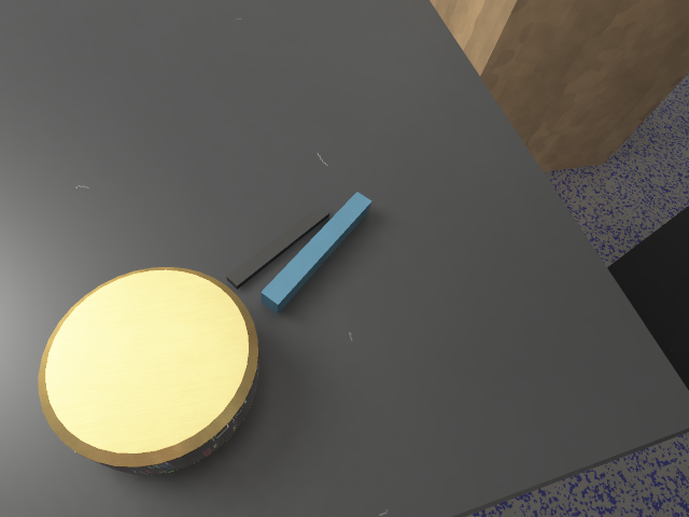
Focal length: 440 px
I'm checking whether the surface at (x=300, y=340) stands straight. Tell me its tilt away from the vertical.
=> 90°
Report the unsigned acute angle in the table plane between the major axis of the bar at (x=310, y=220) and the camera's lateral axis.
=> 48°
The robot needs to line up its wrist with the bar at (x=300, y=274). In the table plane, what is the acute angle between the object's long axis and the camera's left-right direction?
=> 55°
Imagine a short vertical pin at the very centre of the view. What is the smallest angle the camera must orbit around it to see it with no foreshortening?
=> 57°
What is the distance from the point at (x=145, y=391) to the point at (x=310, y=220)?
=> 5 inches
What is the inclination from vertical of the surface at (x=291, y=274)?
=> 90°
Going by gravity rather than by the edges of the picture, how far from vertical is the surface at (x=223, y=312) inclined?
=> 90°
